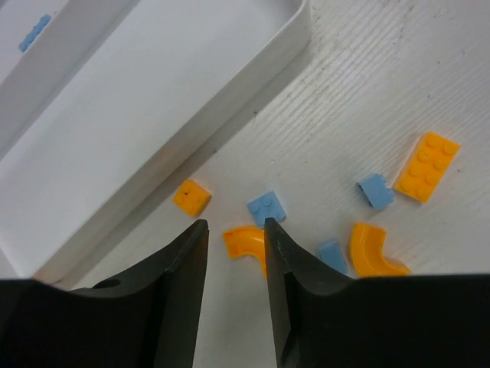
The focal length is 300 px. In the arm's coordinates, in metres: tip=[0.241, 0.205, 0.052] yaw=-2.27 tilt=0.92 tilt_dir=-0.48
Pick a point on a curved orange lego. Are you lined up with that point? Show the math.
Curved orange lego: pixel (370, 262)
Where the gripper would land if it went straight down: (251, 219)
Offset right in the picture ≈ 0.065 m
Offset up in the picture ≈ -0.021 m
Picture right, in the arm's axes = (cos(yaw), sin(yaw)) = (cos(-2.27), sin(-2.27)) = (-0.644, -0.765)
Picture up, in the arm's axes = (-sin(yaw), cos(yaw)) = (0.765, -0.644)
Move = offset right × picture right + offset up × picture up = 0.065 × (-0.644, -0.765) + (-0.021) × (0.765, -0.644) = (-0.058, -0.036) m
New position = tip + move = (0.241, 0.205) + (-0.058, -0.036) = (0.183, 0.169) m
Distance to move = √((-0.058)² + (-0.036)²) = 0.068 m
Lined up (within 0.02 m)? 0.068 ≥ 0.02, so no
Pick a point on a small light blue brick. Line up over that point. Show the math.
Small light blue brick: pixel (331, 254)
Where the gripper would land if it went straight down: (251, 219)
Offset right in the picture ≈ 0.045 m
Offset up in the picture ≈ -0.017 m
Picture right, in the arm's axes = (cos(yaw), sin(yaw)) = (cos(-2.27), sin(-2.27)) = (-0.644, -0.765)
Picture up, in the arm's axes = (-sin(yaw), cos(yaw)) = (0.765, -0.644)
Move = offset right × picture right + offset up × picture up = 0.045 × (-0.644, -0.765) + (-0.017) × (0.765, -0.644) = (-0.042, -0.023) m
New position = tip + move = (0.241, 0.205) + (-0.042, -0.023) = (0.199, 0.182) m
Distance to move = √((-0.042)² + (-0.023)²) = 0.048 m
Lined up before moving (within 0.02 m)? 0.048 ≥ 0.02, so no
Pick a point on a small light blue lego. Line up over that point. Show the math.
Small light blue lego: pixel (264, 207)
Where the gripper would land if it went straight down: (251, 219)
Offset right in the picture ≈ 0.008 m
Offset up in the picture ≈ 0.007 m
Picture right, in the arm's axes = (cos(yaw), sin(yaw)) = (cos(-2.27), sin(-2.27)) = (-0.644, -0.765)
Picture up, in the arm's axes = (-sin(yaw), cos(yaw)) = (0.765, -0.644)
Move = offset right × picture right + offset up × picture up = 0.008 × (-0.644, -0.765) + 0.007 × (0.765, -0.644) = (0.000, -0.011) m
New position = tip + move = (0.241, 0.205) + (0.000, -0.011) = (0.241, 0.194) m
Distance to move = √(0.000² + (-0.011)²) = 0.011 m
Lined up before moving (within 0.02 m)? 0.011 < 0.02, so yes
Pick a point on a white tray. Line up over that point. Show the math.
White tray: pixel (182, 63)
Where the gripper would land if it went straight down: (251, 219)
Offset right in the picture ≈ -0.040 m
Offset up in the picture ≈ 0.094 m
Picture right, in the arm's axes = (cos(yaw), sin(yaw)) = (cos(-2.27), sin(-2.27)) = (-0.644, -0.765)
Picture up, in the arm's axes = (-sin(yaw), cos(yaw)) = (0.765, -0.644)
Move = offset right × picture right + offset up × picture up = -0.040 × (-0.644, -0.765) + 0.094 × (0.765, -0.644) = (0.098, -0.030) m
New position = tip + move = (0.241, 0.205) + (0.098, -0.030) = (0.339, 0.175) m
Distance to move = √(0.098² + (-0.030)²) = 0.102 m
Lined up before moving (within 0.02 m)? 0.102 ≥ 0.02, so no
